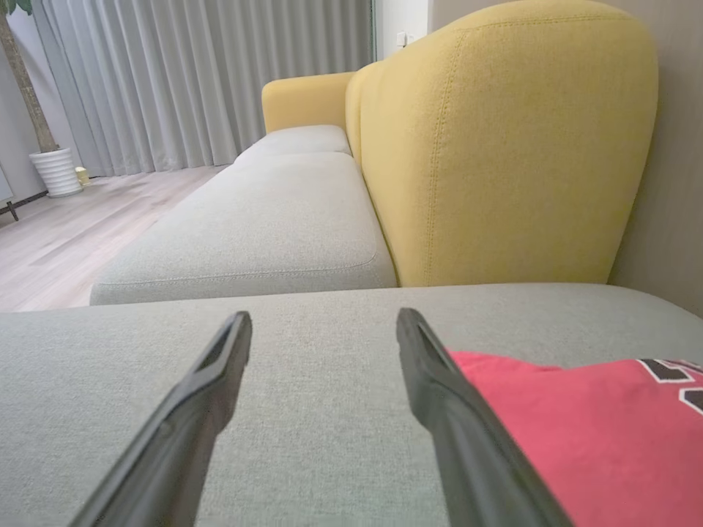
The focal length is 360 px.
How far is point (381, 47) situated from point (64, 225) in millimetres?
2594

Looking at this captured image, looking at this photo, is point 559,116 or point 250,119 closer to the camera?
point 559,116

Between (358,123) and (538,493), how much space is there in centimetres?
163.1

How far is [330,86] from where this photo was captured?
8.540 ft

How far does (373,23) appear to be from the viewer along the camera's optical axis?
10.543 ft

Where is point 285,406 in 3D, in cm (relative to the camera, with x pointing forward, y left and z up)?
(26.6, 5.0, -11.0)

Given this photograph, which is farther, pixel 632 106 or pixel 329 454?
pixel 632 106

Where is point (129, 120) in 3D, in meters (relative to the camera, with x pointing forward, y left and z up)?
(3.454, 2.182, 1.418)

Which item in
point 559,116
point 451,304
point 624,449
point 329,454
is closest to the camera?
point 624,449

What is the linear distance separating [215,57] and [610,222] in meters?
3.681

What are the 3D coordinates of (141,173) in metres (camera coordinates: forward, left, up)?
(3.559, 2.137, 0.920)

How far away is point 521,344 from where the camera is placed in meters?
0.335

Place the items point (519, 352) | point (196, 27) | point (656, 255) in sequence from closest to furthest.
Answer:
point (519, 352), point (656, 255), point (196, 27)

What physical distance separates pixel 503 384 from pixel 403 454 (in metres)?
0.080

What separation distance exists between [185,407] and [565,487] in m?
0.192

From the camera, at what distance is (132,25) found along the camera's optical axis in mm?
3139

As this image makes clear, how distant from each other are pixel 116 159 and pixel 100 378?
13.599 feet

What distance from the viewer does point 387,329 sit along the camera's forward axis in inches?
14.27

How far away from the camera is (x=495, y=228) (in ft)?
1.708

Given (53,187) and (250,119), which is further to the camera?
(250,119)

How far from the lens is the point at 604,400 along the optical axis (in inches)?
8.56

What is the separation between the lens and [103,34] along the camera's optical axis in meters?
3.147

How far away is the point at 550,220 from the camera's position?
0.517 m
